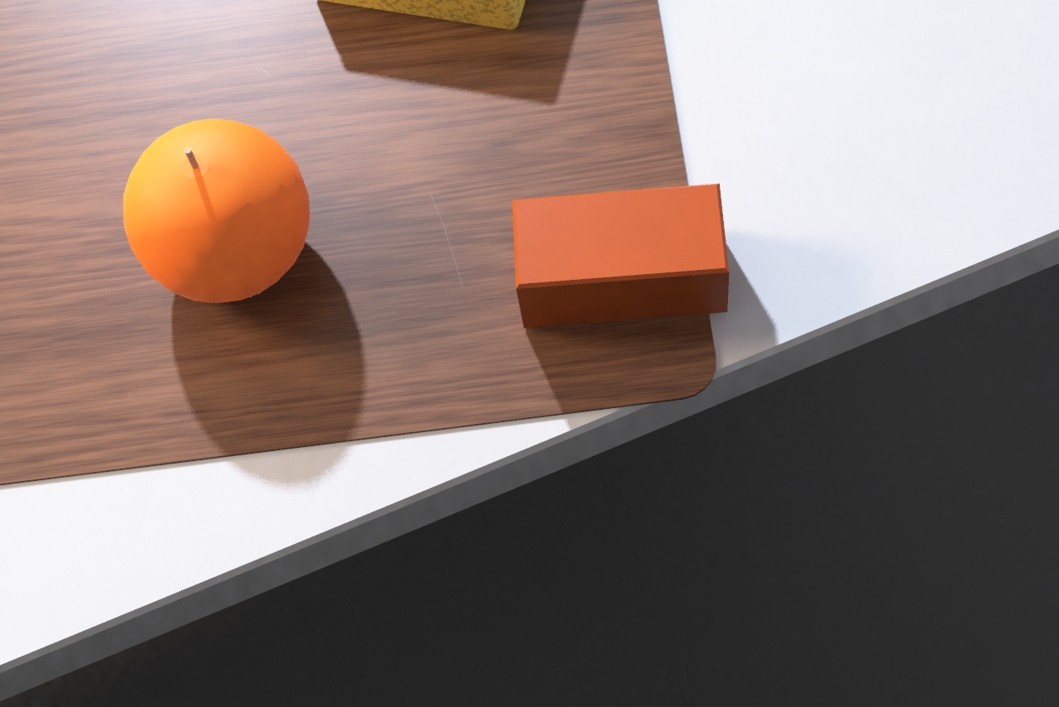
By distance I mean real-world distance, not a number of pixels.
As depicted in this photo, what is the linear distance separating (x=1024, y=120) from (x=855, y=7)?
8.4cm

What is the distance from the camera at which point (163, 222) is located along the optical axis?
600 mm

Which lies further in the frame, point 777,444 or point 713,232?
point 777,444

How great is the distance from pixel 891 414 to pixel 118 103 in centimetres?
91.9

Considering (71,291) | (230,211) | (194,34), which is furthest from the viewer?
(194,34)

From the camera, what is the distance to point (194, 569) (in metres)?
0.603

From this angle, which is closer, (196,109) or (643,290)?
(643,290)

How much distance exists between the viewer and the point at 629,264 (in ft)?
1.979

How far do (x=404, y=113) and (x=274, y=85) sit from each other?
0.187 feet

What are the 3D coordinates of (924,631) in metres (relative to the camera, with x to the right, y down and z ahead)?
(0.322, 0.226, 1.375)

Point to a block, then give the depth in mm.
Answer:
(620, 256), 605 mm

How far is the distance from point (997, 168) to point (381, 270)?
24.0 cm

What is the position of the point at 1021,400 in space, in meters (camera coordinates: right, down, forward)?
(0.425, 0.040, 1.456)

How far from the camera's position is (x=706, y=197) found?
613 millimetres

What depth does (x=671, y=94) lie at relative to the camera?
67.4 cm

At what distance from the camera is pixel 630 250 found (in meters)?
0.606

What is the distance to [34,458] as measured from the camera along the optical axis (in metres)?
0.627

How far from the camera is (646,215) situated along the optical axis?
61.2 cm
